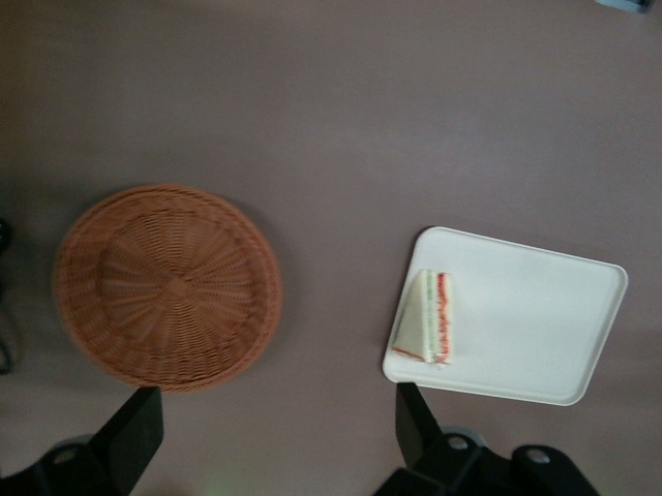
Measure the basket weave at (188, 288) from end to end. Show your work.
True size ≈ 28.9 cm
Edges: (54, 288), (280, 288)
Size in the image = 280 − 54 = 226 px
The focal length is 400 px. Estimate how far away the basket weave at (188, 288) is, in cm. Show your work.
Distance = focal length × true size / size in the image = 400 × 28.9 / 226 = 51.2 cm
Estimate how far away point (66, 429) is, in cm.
62.0
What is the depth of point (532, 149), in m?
0.60
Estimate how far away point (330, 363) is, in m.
0.65
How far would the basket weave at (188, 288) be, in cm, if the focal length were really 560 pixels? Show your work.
Distance = focal length × true size / size in the image = 560 × 28.9 / 226 = 71.6 cm
